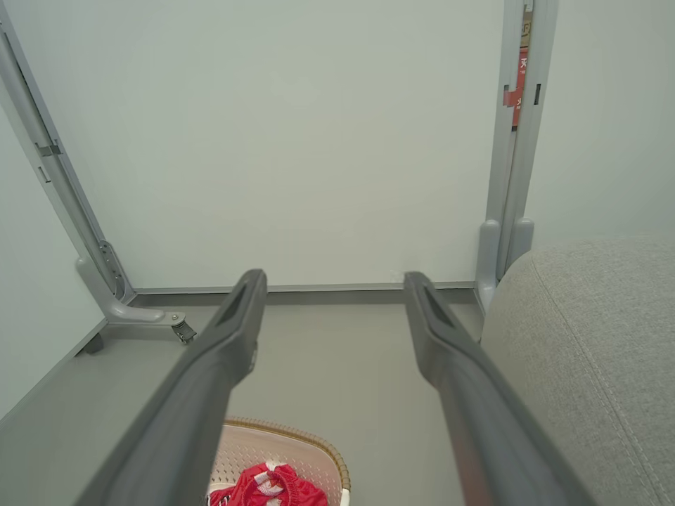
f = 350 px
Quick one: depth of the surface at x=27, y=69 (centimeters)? Somewhere near 68.2 cm.
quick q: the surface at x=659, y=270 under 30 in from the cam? yes
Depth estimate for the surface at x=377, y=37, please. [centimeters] Maybe 60.7 cm.
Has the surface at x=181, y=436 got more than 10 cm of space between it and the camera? no
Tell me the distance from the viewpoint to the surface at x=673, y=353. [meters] 0.268 m from the camera.
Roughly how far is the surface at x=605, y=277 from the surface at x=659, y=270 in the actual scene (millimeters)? Best guess: 49 mm.
